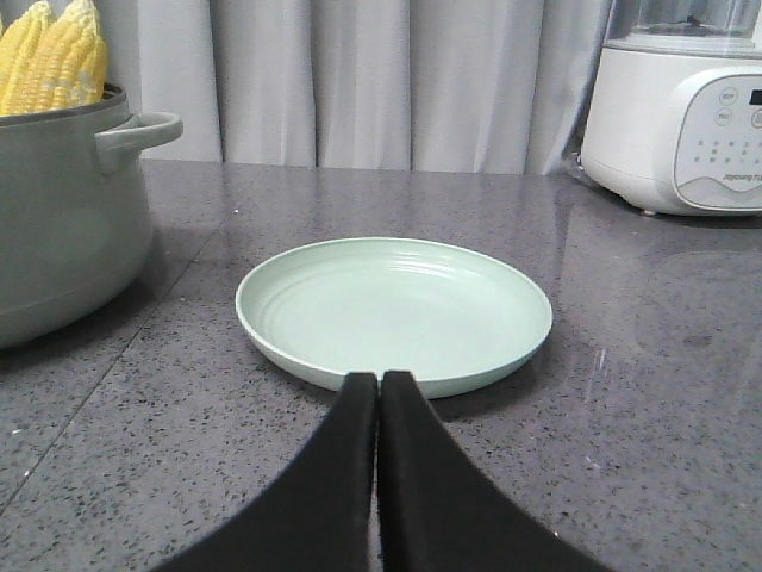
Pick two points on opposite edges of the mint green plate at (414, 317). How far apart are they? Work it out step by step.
Physical size: about 18.7 cm
Opposite edges: (236, 302), (548, 329)
Size in pixels = sqrt((548 - 236)^2 + (329 - 302)^2) = 313 px
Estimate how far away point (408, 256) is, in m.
0.459
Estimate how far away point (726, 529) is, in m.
0.249
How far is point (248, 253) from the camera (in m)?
0.509
